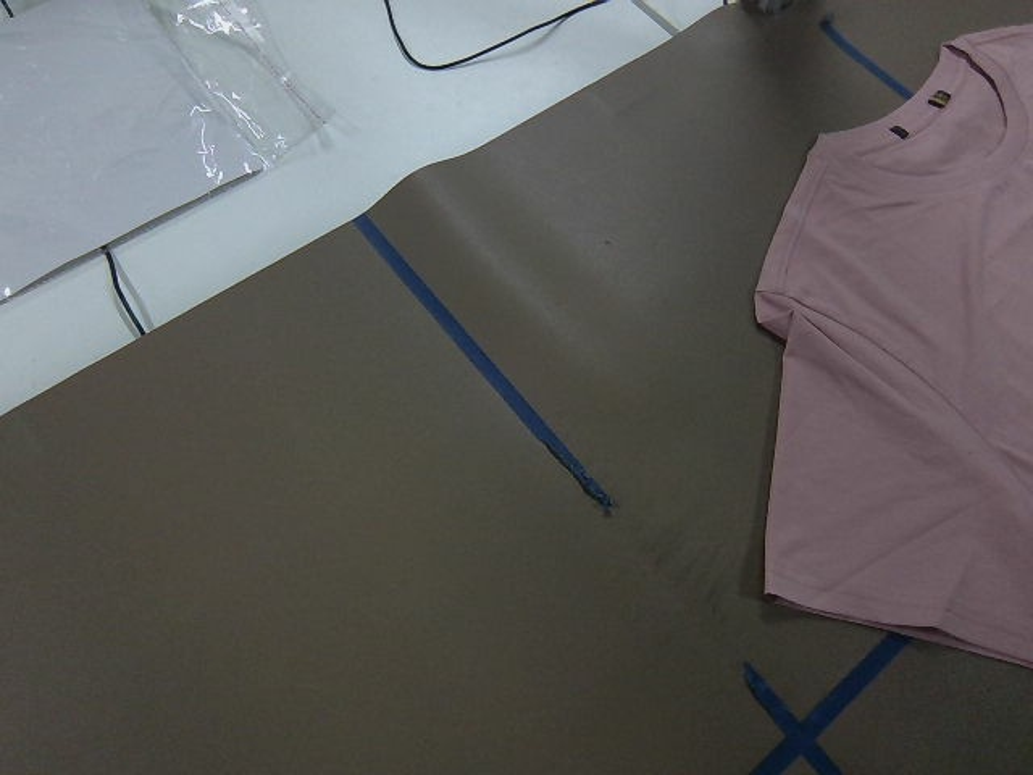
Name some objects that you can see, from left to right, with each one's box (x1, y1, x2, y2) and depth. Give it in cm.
- clear plastic bag: [140, 0, 331, 166]; 70.1 cm
- pink t-shirt: [755, 26, 1033, 667]; 49.9 cm

